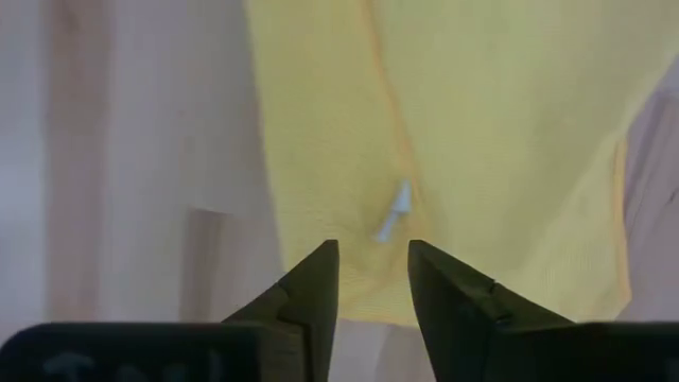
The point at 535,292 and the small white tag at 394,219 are 96 mm apart.
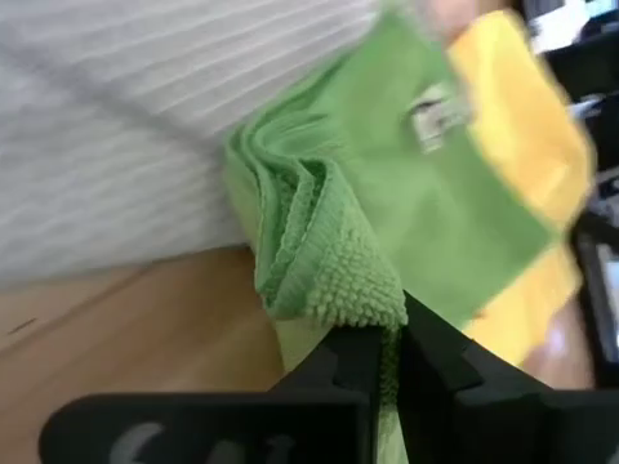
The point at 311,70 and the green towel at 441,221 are 89 mm apart.
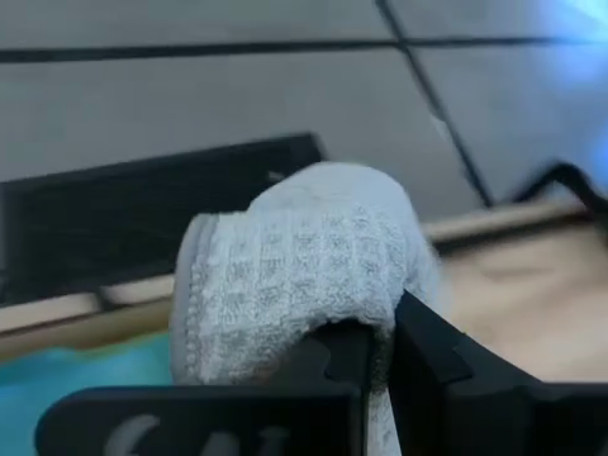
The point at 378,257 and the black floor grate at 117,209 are 727 mm apart.
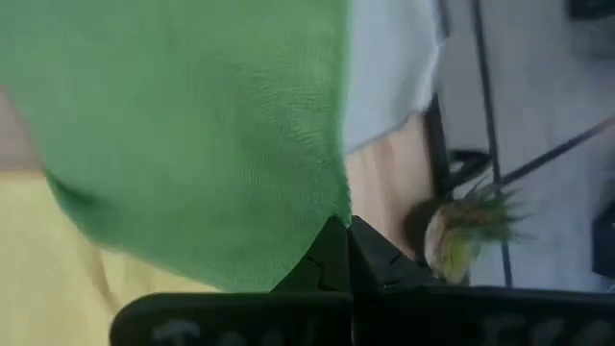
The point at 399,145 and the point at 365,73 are 108 mm apart.
